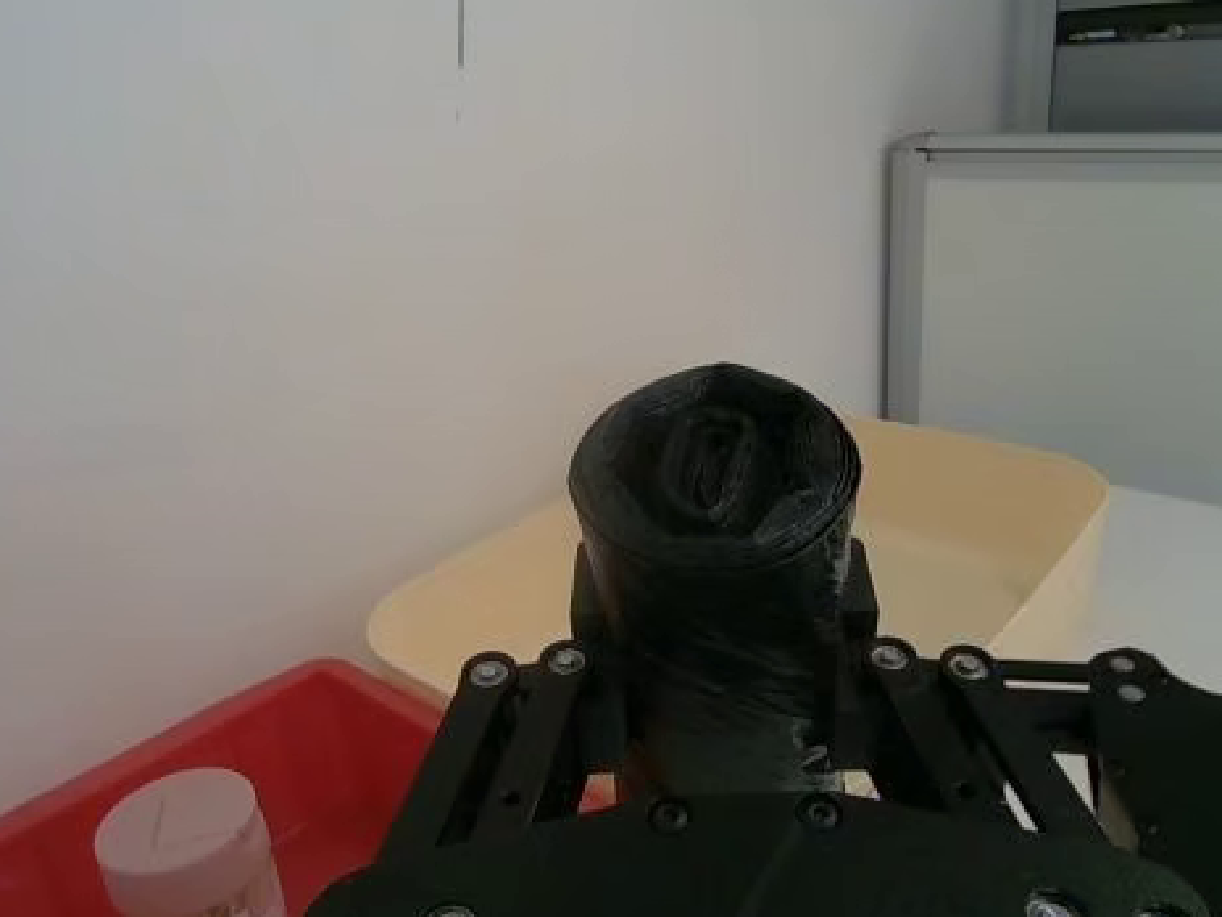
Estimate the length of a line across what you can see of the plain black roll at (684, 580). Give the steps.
True size ≈ 3.7 cm
Edge pixels: (595, 585), (843, 572)
Size in pixels = √((843 − 595)² + (585 − 572)²) = 248 px
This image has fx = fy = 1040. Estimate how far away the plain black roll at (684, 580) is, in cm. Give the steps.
Distance from the camera = focal length × true size / size in pixels = 1040 × 3.7 / 248 = 15.5 cm
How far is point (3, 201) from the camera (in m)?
0.359
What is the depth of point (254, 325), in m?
0.442
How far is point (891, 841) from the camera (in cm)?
11.3
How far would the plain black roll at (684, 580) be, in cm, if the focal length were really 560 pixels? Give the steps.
Distance from the camera = focal length × true size / size in pixels = 560 × 3.7 / 248 = 8.4 cm
